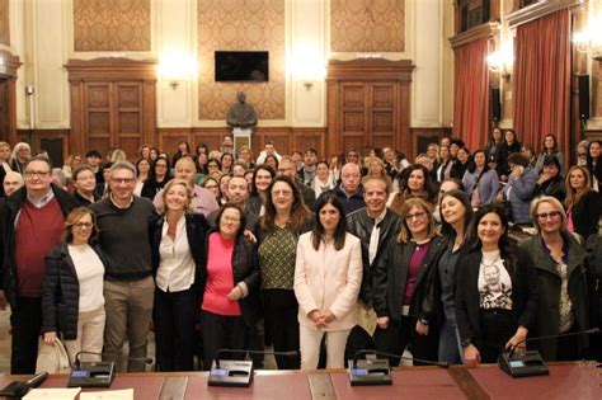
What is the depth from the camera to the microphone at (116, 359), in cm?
333.6
